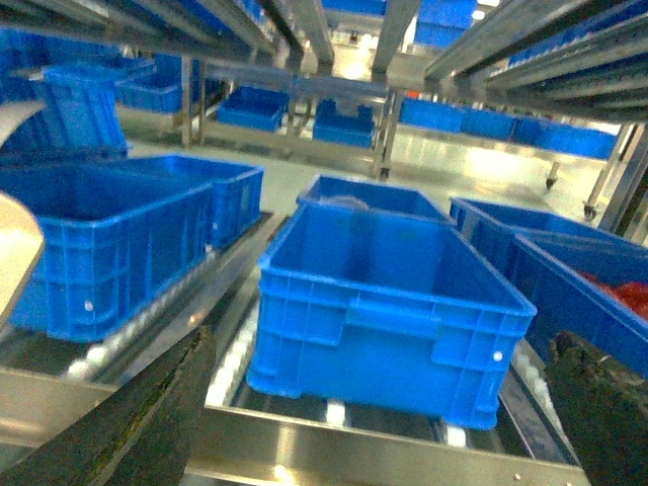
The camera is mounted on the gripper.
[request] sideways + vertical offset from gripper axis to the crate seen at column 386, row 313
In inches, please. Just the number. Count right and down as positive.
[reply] (1.8, 7.8)
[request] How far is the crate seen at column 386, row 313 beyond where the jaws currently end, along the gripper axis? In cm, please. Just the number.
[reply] 25.7
